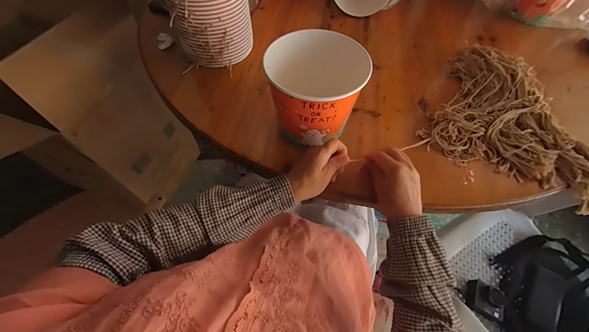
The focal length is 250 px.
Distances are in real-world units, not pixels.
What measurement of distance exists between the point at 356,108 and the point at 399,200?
0.753 feet

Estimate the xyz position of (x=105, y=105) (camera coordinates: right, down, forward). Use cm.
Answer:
(-55.7, -17.8, 73.8)

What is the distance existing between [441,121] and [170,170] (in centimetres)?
108.7

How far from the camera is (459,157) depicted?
45.3 cm

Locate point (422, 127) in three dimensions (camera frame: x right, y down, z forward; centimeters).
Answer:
(24.9, -7.5, 48.7)

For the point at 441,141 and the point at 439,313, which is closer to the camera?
the point at 439,313

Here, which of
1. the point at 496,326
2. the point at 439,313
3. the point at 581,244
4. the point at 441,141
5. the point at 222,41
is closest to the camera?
the point at 439,313

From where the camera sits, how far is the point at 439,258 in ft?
1.097

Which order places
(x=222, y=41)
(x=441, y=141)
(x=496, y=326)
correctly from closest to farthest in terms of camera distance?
(x=441, y=141) < (x=222, y=41) < (x=496, y=326)

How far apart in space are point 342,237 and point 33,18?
1.483 m

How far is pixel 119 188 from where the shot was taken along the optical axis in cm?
130.0

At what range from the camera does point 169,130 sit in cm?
106.4

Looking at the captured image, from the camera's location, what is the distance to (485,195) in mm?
418

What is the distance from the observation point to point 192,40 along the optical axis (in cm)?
52.2

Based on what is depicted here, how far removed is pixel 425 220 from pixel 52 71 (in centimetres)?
82.4

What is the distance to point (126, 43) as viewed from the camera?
2.331 ft

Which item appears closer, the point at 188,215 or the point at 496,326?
the point at 188,215

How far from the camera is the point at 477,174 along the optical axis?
438mm

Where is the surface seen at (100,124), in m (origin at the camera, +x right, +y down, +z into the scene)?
(-0.580, -0.122, 0.749)

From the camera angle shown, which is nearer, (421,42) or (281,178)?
(281,178)

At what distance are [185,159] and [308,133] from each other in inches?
37.90

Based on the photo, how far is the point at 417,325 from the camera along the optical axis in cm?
30.3

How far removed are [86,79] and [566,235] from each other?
6.469 feet
